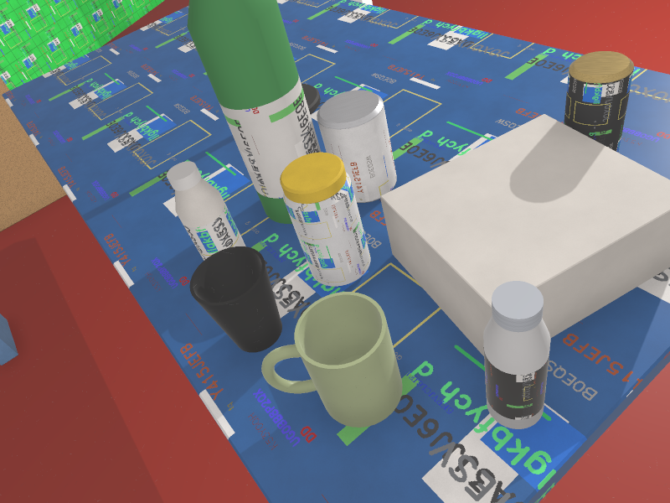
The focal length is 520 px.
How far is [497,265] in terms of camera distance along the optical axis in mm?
402

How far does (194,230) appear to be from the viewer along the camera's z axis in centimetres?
53.1

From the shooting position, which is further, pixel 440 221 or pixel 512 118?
pixel 512 118

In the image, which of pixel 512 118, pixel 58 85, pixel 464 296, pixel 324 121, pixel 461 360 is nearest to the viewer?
pixel 464 296

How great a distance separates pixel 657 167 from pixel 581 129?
0.123 metres

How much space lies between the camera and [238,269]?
49.4 centimetres

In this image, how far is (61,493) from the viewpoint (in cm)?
113.8

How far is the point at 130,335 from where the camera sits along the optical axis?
1.426 m

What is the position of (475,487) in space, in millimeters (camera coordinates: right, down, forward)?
(99, 167, 370)

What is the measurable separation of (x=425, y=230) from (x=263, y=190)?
226 millimetres

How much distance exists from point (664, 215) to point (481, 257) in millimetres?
143

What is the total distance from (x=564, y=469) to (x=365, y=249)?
25.4cm

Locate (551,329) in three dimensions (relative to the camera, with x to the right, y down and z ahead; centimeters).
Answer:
(17.8, 6.4, 42.9)

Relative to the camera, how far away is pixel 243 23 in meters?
0.461

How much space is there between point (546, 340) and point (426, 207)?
174 mm

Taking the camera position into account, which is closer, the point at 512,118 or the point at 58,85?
the point at 512,118

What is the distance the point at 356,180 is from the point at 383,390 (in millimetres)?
268

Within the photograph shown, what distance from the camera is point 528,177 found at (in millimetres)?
465

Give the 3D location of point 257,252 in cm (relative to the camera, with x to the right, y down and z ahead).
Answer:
(-7.0, 0.1, 46.9)

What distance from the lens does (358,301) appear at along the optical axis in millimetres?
408

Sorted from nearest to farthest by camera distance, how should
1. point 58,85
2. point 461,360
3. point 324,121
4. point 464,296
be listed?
point 464,296 → point 461,360 → point 324,121 → point 58,85

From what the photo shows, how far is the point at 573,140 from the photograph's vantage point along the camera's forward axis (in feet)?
1.596
